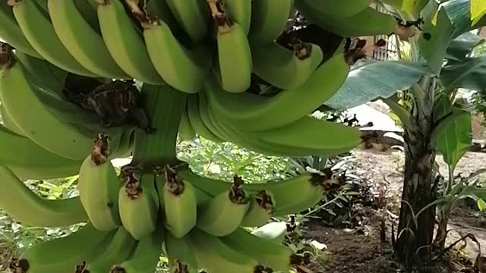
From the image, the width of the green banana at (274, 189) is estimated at 37 millimetres.
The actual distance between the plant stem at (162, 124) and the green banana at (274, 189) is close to 143 millimetres.
